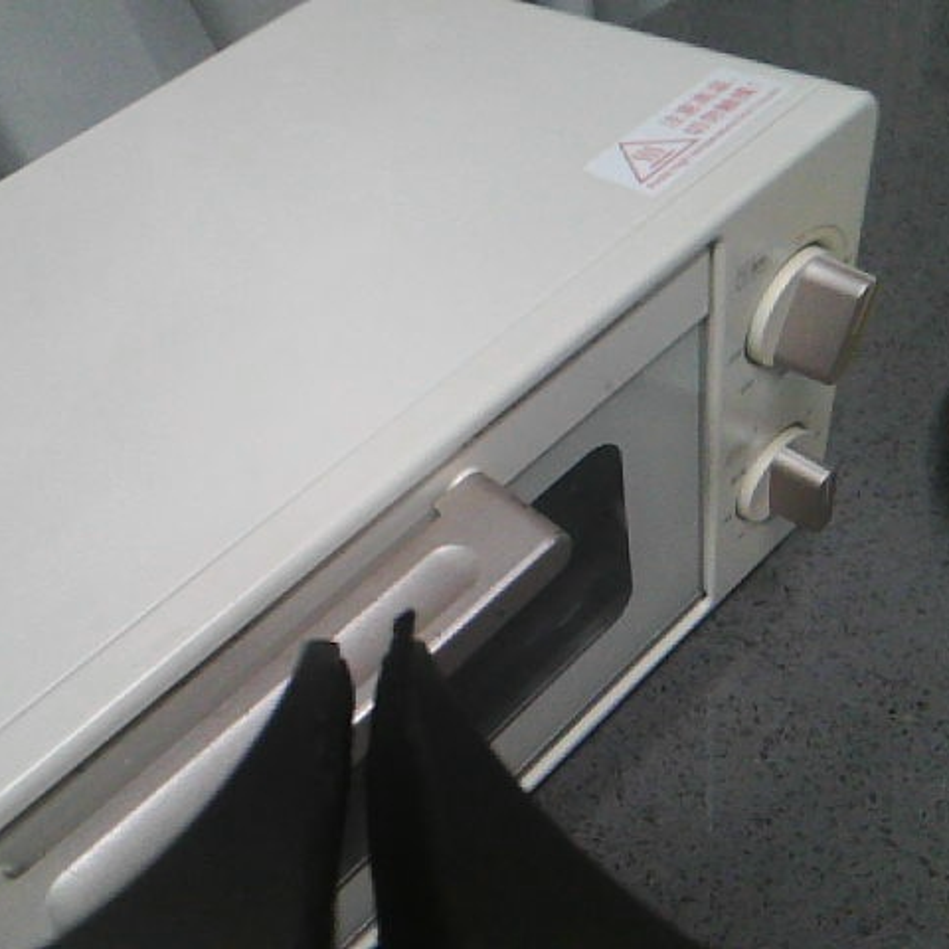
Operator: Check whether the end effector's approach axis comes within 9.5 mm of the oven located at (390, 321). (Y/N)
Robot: N.
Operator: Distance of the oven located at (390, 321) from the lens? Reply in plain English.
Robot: I'd estimate 223 mm.
